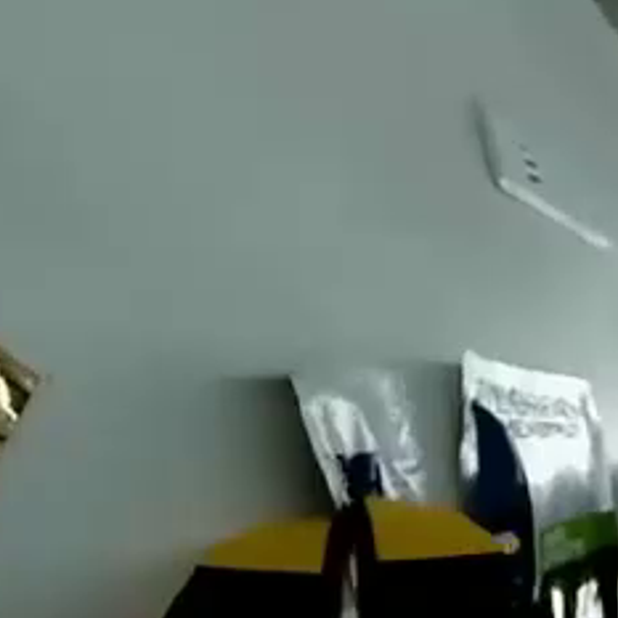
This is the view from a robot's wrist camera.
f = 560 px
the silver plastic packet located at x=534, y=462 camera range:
0.19 m
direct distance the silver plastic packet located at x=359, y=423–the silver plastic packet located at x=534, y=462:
0.09 m
